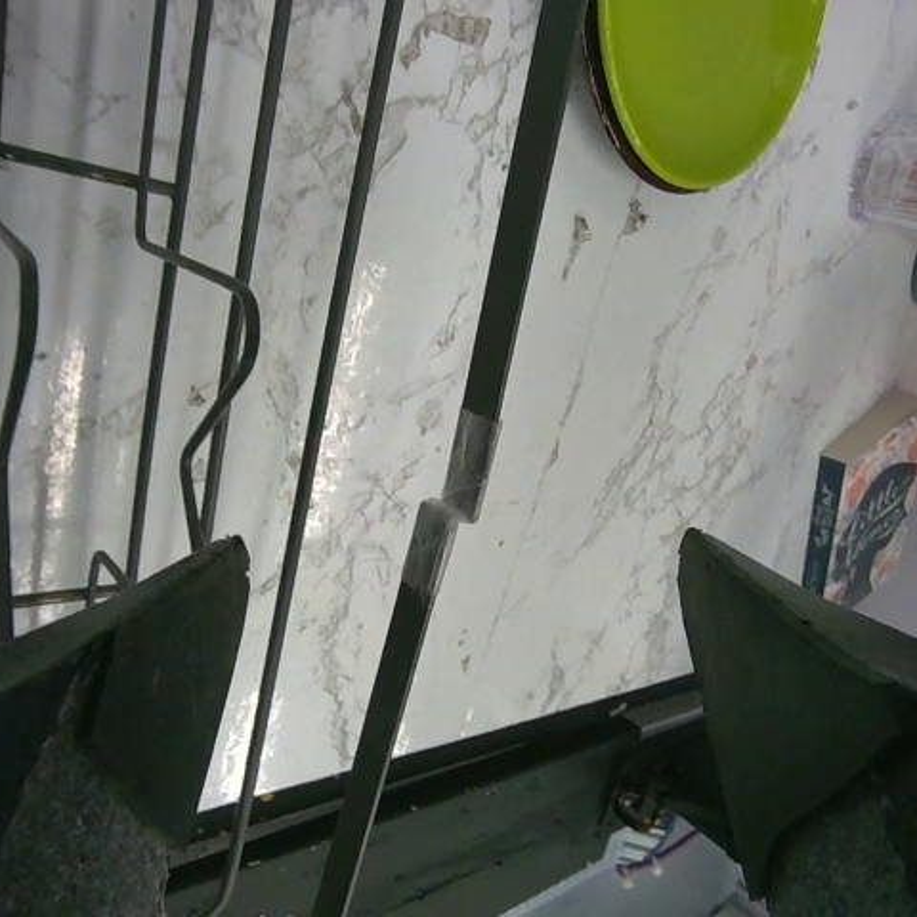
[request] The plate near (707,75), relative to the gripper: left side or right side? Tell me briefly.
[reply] For the plate near (707,75), it's right.
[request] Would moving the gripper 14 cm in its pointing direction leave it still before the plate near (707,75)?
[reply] Yes
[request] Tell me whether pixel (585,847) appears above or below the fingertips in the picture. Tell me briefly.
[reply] In the picture, pixel (585,847) is below the fingertips.
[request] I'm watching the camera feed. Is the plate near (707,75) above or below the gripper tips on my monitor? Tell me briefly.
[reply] In the frame, the plate near (707,75) is above the gripper tips.
